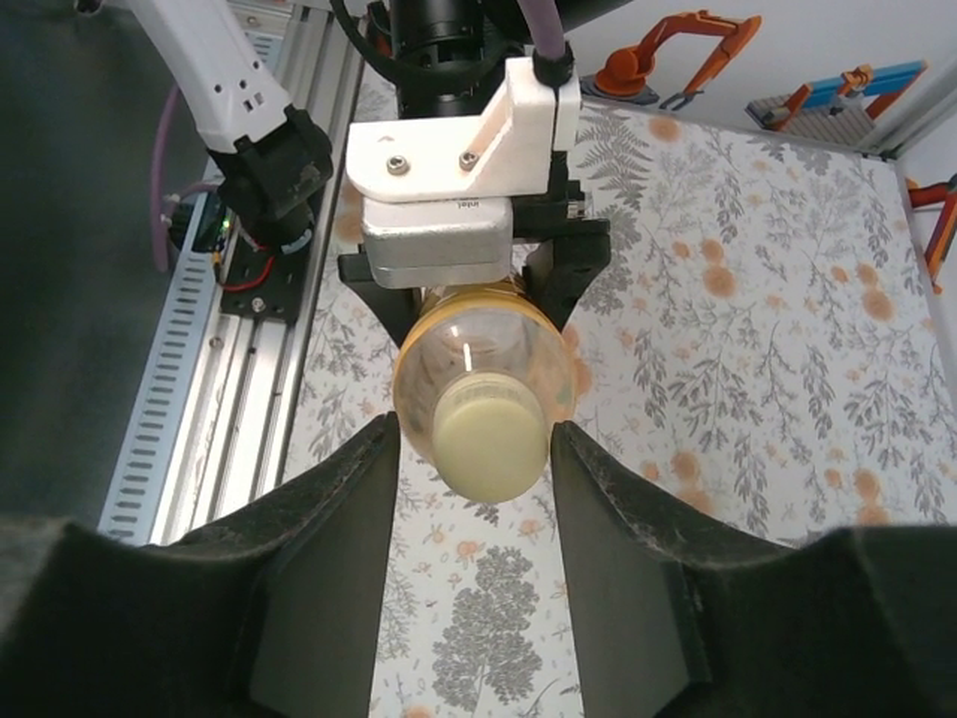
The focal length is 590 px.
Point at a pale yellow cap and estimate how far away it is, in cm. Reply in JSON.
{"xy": [489, 433], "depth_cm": 14.6}
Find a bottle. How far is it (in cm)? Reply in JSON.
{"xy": [483, 382], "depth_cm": 15.2}
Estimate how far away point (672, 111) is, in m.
0.82
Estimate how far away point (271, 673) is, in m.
0.07
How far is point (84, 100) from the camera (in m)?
0.61
